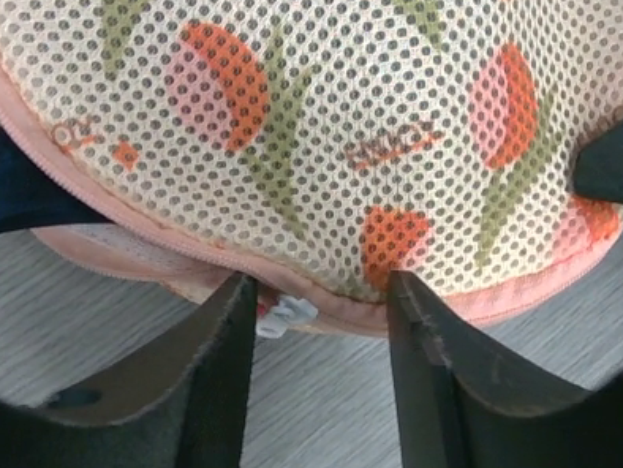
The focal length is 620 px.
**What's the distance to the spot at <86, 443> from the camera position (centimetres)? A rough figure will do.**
5 cm

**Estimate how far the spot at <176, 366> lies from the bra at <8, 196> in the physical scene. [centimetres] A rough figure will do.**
6 cm

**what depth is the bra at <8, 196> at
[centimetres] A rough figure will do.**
13 cm

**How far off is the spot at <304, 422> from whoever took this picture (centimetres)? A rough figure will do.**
20 cm

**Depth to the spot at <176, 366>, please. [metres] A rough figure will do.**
0.09 m

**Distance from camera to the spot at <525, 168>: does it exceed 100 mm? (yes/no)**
yes

